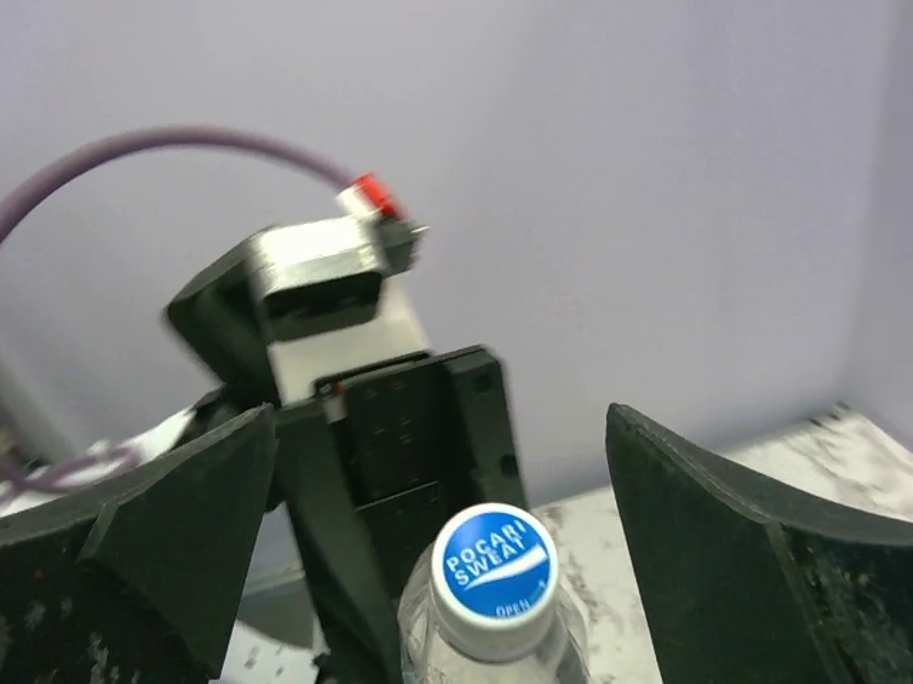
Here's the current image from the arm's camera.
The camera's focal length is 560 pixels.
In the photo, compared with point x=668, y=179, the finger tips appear lower.
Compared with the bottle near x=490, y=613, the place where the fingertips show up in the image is higher.
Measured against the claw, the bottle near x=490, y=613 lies right.
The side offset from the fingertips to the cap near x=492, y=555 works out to 1.3 cm right.
